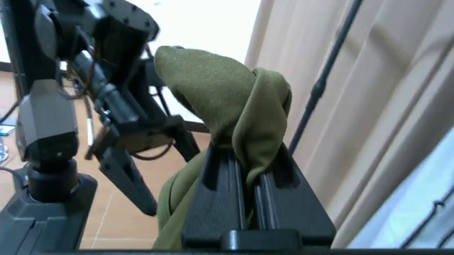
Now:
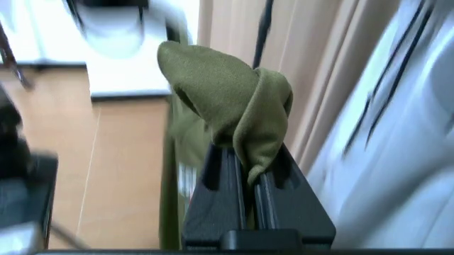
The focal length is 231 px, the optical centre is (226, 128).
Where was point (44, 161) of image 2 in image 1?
[86, 183]
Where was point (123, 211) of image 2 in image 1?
[137, 240]
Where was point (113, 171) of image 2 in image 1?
hidden
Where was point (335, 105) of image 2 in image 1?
[384, 188]
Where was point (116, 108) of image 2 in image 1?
hidden
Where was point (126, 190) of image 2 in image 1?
[144, 218]
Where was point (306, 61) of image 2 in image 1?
[356, 135]
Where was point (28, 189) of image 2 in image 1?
[67, 214]
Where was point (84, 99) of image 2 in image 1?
hidden
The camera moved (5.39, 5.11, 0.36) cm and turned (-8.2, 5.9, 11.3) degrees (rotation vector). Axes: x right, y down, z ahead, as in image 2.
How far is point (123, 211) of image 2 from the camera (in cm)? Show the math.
Same point in image 1: (137, 240)
Lens distortion: small
With the camera's turn undone = (137, 240) rotated by (8.2, -5.9, -11.3) degrees = (136, 222)
Disparity in x = 136 − 123 = 13 px
Pixels from centre = 136 − 226 = -90 px
Depth = (focal length × move right − pixels from centre × move ahead) / disparity = (231 × 5.39 − (-90) × 0.36) / 13 = (1245.09 − (-32.4)) / 13 = 1277.49 / 13 = 98.3 cm
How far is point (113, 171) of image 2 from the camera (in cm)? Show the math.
Same point in image 1: hidden, so can't triangulate
Estimated depth ≈ 119.1 cm
